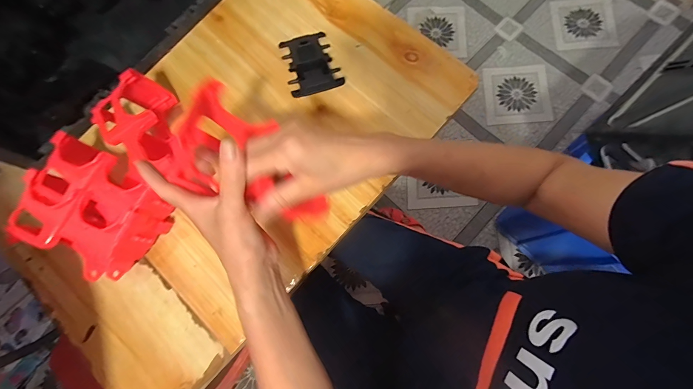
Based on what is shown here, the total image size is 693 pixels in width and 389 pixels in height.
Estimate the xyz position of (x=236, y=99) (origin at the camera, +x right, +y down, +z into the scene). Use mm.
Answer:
(-168, -145, 471)

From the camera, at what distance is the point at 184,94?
1.551 ft

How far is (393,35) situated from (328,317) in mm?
457

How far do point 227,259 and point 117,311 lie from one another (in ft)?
0.809

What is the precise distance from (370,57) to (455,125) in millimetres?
638

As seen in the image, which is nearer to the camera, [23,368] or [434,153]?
[434,153]

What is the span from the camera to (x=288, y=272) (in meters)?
0.404

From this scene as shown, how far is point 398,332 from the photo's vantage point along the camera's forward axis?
481 millimetres

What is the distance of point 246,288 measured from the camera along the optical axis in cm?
26.7

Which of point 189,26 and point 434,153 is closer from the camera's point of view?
point 434,153

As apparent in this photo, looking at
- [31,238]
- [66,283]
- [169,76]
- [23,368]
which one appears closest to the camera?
[31,238]

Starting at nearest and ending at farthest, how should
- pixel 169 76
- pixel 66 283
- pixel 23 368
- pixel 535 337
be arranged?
1. pixel 535 337
2. pixel 66 283
3. pixel 169 76
4. pixel 23 368

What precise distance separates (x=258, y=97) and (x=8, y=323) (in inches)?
44.95

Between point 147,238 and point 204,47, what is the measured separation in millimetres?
313

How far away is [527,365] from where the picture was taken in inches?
8.65

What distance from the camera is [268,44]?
0.491m

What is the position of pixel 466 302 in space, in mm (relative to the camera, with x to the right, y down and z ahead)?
(159, 143, 410)

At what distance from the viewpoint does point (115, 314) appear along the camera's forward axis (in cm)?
40.0

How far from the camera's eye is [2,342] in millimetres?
906

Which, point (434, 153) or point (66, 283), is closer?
point (434, 153)

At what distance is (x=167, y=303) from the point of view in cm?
40.0

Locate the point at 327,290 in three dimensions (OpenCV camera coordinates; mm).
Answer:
(-30, 151, 488)

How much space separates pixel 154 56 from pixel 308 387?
510 mm
